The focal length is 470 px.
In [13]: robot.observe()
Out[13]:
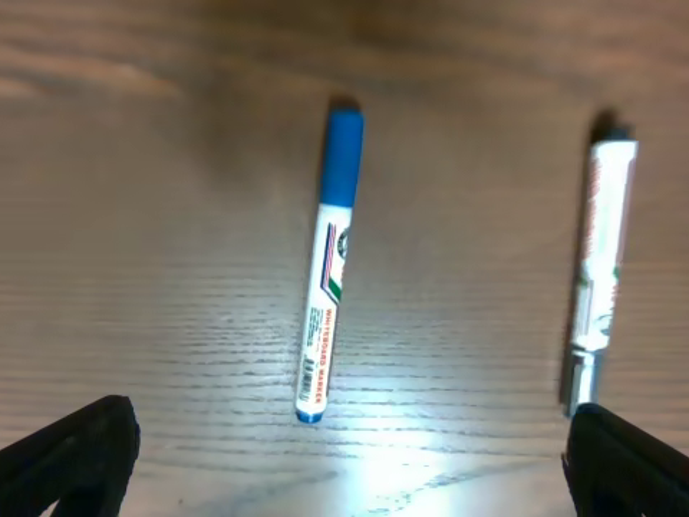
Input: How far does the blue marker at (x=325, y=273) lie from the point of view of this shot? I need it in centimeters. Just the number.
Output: 20.2
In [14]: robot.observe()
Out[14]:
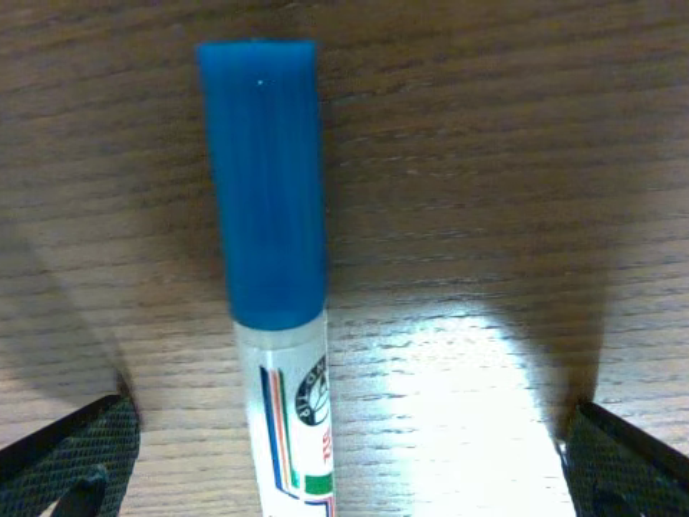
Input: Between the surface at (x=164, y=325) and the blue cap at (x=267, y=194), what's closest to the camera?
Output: blue cap at (x=267, y=194)
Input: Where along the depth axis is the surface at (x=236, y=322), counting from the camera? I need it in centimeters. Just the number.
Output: 7.0
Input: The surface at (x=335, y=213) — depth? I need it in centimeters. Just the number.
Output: 7.3
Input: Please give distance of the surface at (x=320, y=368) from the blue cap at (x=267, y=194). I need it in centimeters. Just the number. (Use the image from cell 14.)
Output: 2.9
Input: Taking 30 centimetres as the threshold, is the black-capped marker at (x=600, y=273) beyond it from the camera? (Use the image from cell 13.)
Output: no
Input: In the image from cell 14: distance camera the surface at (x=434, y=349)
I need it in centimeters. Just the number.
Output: 8.4
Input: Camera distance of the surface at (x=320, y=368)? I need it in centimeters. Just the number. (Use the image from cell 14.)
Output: 7.4
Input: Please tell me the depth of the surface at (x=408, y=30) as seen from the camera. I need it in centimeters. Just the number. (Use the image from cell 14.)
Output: 6.1
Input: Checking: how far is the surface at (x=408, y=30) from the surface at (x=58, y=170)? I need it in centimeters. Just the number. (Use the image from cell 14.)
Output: 5.5
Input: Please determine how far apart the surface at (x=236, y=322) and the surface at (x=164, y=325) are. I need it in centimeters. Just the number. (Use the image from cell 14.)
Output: 2.1
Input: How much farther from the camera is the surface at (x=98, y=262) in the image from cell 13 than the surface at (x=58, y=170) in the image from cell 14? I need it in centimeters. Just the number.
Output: 14.5
